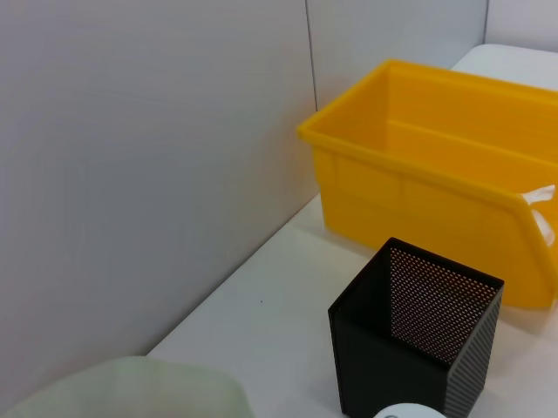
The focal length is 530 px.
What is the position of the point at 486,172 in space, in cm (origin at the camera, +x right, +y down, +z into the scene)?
(19.5, -3.5, 49.1)

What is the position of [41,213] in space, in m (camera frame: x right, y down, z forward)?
(-0.136, 0.001, 0.315)

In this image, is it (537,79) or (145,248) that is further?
(537,79)

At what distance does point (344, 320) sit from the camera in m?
0.300

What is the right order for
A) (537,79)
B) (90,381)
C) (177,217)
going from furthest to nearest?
(537,79), (177,217), (90,381)

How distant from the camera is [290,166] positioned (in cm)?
50.5

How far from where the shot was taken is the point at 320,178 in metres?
0.464

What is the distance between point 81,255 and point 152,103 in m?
0.110

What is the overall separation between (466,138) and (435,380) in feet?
0.928

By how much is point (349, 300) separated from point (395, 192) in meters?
0.129

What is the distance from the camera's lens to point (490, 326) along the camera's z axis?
0.309 meters

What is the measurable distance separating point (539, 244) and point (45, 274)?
1.033 ft

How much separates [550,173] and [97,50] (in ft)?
1.212

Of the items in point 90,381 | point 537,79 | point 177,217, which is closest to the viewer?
point 90,381

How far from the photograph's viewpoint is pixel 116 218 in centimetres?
36.0

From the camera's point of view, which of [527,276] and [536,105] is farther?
[536,105]

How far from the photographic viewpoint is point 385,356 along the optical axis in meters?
0.289

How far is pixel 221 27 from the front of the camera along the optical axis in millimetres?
379

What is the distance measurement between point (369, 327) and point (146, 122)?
202mm

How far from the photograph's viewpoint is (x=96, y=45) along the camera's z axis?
30.8 centimetres

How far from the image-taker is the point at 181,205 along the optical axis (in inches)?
16.01

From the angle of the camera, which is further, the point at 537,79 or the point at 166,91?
the point at 537,79

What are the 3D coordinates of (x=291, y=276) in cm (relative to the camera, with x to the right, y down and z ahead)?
(1.6, 5.8, 47.2)
